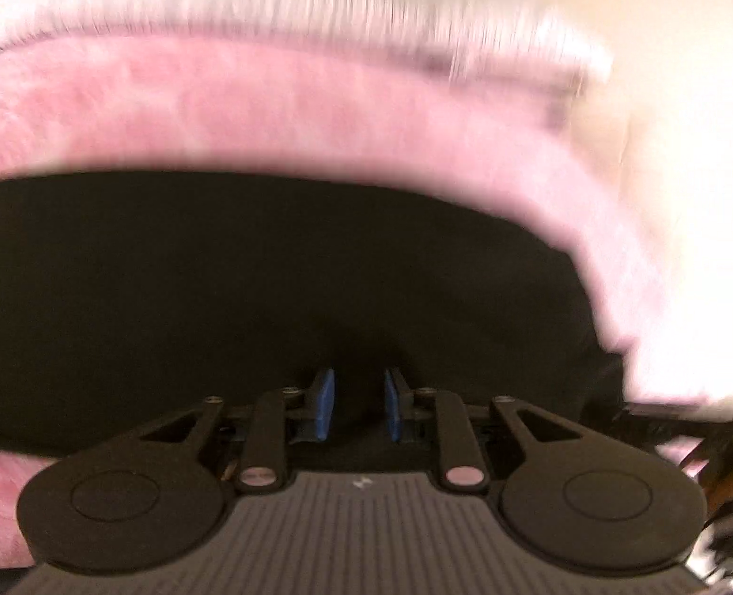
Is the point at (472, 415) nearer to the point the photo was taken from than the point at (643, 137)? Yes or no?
Yes
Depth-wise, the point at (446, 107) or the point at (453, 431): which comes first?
The point at (453, 431)
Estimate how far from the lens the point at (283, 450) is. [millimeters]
70 mm
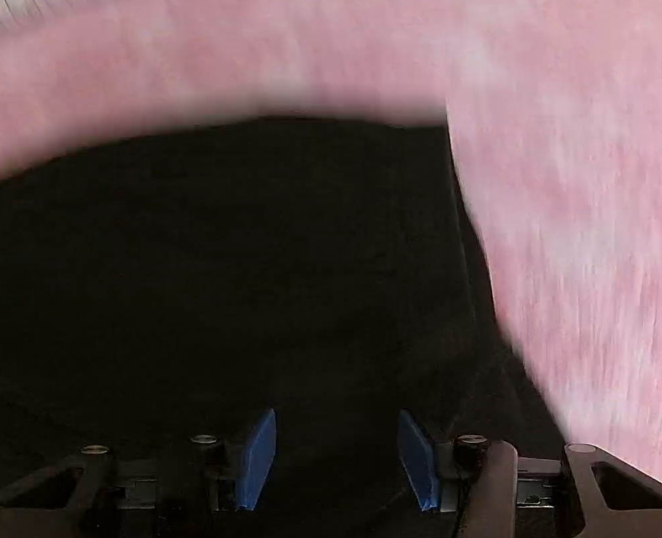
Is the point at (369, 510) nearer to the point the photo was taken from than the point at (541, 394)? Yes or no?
Yes
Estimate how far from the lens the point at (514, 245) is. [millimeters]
237 mm
